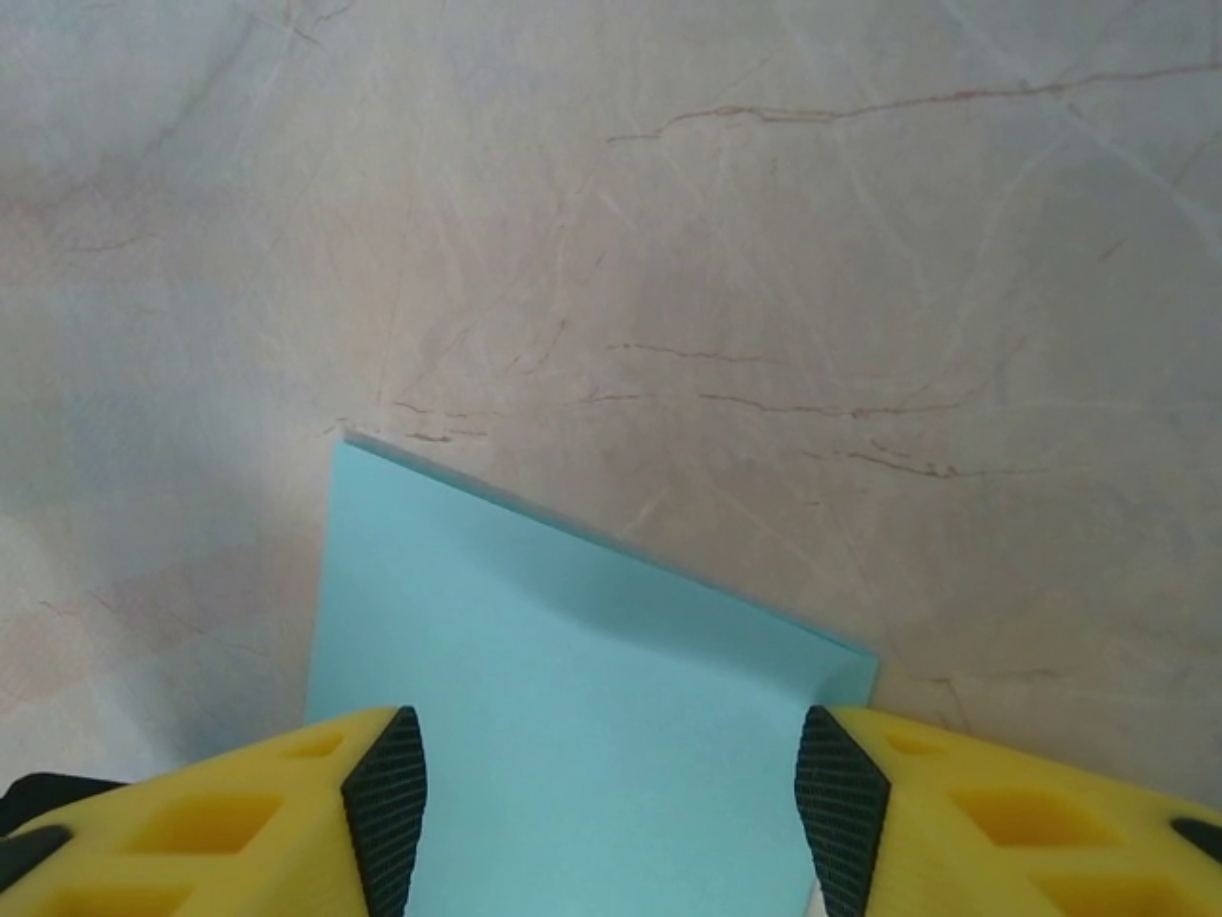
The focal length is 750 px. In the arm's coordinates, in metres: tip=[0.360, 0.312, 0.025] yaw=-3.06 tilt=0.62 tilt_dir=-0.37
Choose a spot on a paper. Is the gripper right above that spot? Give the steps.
Paper: pixel (573, 688)
Going straight down, the gripper lands at: (667, 696)
Gap right in the picture ≈ -0.016 m
Gap up in the picture ≈ -0.004 m
Picture right, in the arm's axes = (cos(yaw), sin(yaw)) = (cos(-3.06), sin(-3.06)) = (-0.997, -0.082)
Picture up, in the arm's axes = (-sin(yaw), cos(yaw)) = (0.082, -0.997)
Move = gap right × picture right + gap up × picture up = -0.016 × (-0.997, -0.082) + (-0.004) × (0.082, -0.997) = (0.016, 0.005) m
Goal = tip + move = (0.360, 0.312) + (0.016, 0.005) = (0.376, 0.317) m
Distance to move = √(0.016² + 0.005²) = 0.017 m
Lined up (within 0.02 m)? 0.017 < 0.02, so yes
